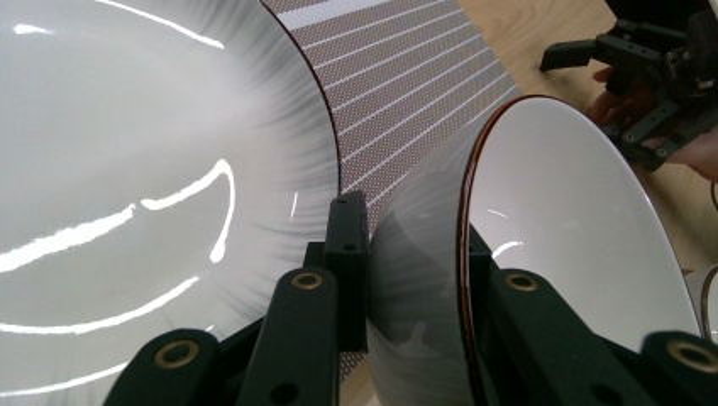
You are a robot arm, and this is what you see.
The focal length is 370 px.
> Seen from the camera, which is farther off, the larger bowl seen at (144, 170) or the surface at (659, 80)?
The surface at (659, 80).
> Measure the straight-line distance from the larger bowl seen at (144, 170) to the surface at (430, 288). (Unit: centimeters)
11.8 centimeters.
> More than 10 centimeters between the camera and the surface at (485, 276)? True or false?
False.
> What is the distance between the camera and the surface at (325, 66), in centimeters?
20.4 centimeters.
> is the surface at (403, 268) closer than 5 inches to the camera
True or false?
True.
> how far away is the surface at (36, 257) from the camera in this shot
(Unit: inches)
4.5 inches.
